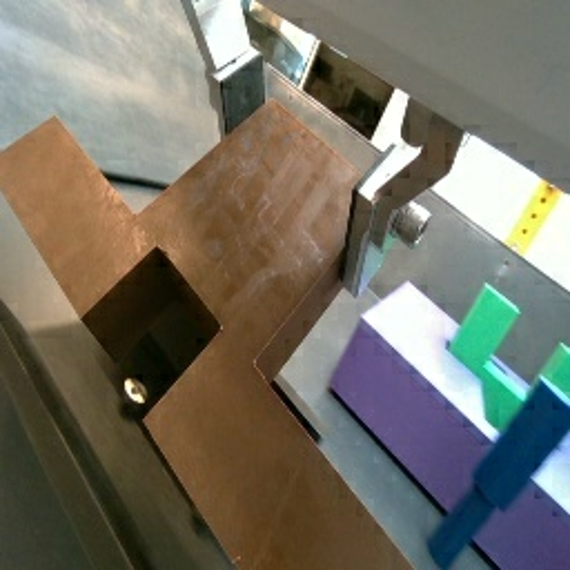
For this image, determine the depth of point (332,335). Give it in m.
about 0.353 meters
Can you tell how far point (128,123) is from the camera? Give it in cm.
about 34.2 centimeters
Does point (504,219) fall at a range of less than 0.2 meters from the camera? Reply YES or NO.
NO
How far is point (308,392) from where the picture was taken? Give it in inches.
about 10.2 inches
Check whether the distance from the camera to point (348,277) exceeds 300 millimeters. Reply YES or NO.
NO
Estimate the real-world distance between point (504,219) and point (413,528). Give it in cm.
about 48.9 centimeters
